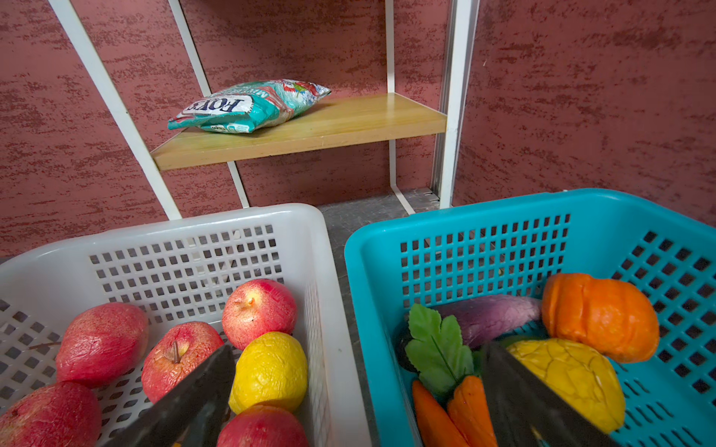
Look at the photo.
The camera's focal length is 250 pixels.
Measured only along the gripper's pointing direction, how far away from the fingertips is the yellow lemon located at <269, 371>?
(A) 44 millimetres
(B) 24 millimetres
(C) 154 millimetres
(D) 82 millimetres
A
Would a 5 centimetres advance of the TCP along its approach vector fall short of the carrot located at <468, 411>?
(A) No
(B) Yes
A
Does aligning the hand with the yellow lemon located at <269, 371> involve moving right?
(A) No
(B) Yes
A
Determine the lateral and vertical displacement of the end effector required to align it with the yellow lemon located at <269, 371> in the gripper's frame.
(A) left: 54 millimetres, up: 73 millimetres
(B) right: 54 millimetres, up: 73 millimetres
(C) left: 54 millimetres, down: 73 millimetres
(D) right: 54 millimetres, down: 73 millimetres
C
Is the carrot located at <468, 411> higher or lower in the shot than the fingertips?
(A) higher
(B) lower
B
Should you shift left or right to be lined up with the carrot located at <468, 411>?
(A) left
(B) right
B
